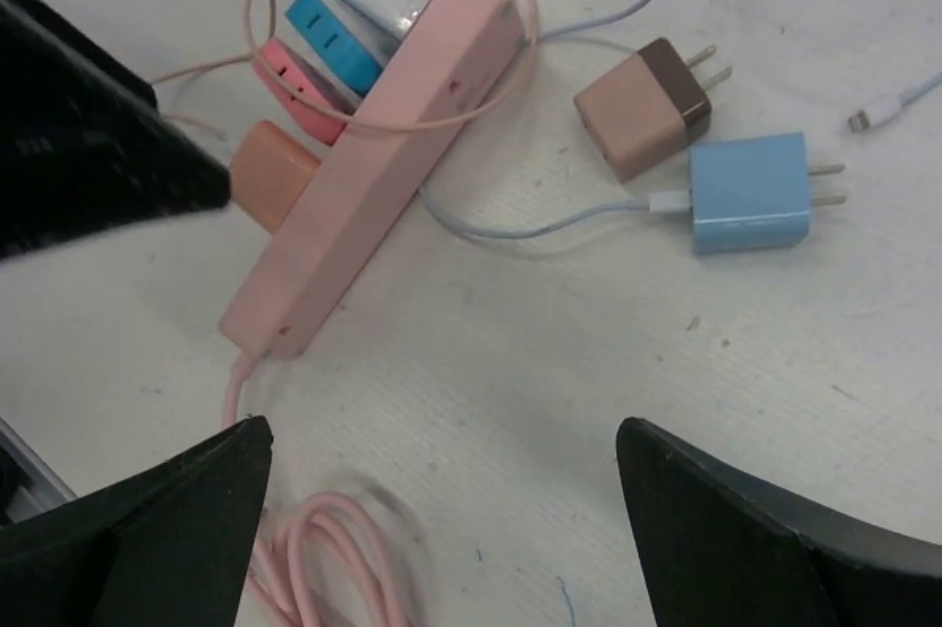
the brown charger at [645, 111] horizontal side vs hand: right
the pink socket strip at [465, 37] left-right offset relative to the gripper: right: 0.008 m
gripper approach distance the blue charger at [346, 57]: 0.183 m
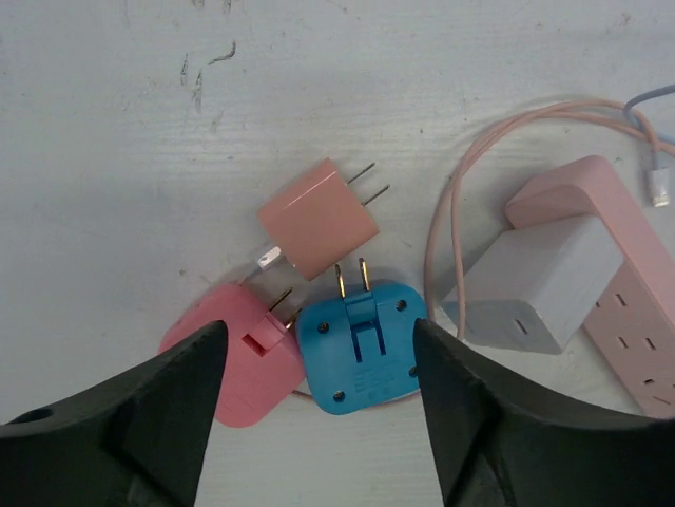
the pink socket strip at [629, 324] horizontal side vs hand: right
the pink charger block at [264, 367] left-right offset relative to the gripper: left: 0.031 m
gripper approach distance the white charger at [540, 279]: 0.018 m
